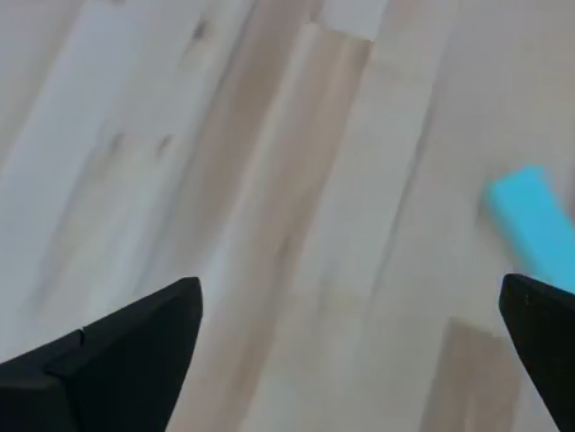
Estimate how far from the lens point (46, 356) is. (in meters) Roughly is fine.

0.07

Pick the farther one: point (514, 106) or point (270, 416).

point (514, 106)

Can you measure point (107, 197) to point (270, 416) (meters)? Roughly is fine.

0.15

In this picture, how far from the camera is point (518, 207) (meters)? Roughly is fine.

0.21

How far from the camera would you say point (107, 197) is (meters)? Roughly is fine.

0.23

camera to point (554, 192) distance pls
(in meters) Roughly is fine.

0.23

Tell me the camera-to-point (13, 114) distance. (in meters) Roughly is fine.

0.25

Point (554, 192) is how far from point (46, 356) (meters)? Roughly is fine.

0.25

